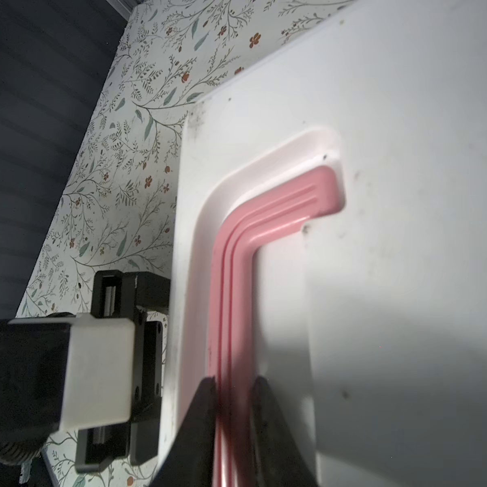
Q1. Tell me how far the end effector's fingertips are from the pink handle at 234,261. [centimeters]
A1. 4.4cm

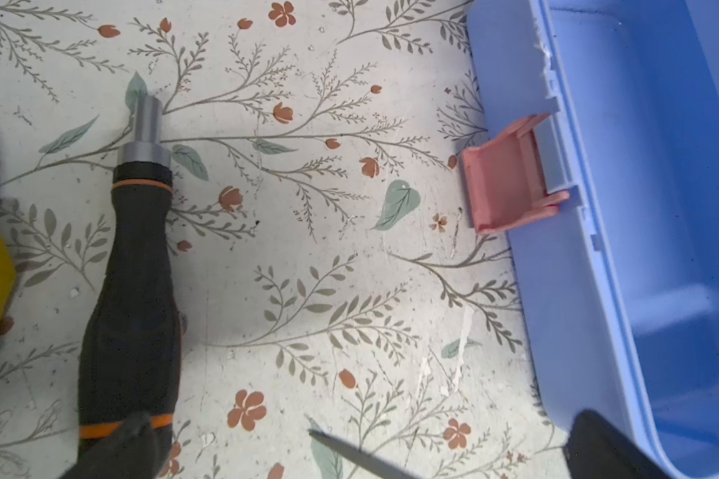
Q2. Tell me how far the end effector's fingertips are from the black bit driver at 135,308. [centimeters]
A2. 11.3cm

